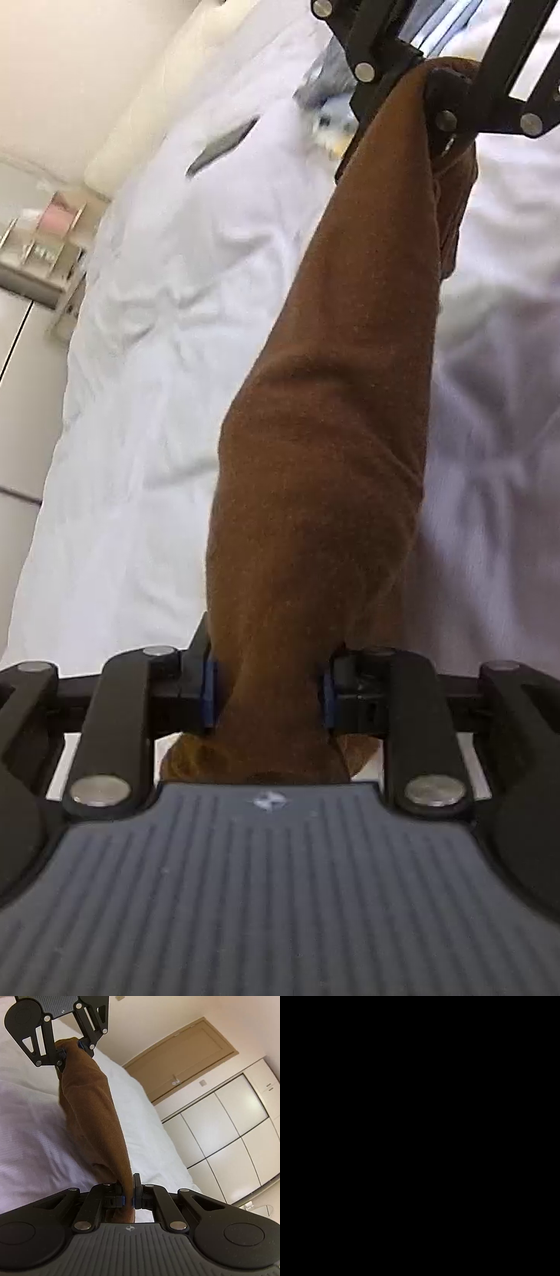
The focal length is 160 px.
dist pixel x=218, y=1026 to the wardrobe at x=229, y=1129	1.7 m
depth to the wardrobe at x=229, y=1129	2.0 m
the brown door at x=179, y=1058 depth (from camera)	2.2 m
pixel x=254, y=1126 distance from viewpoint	1.9 m
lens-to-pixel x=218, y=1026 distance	2.0 m
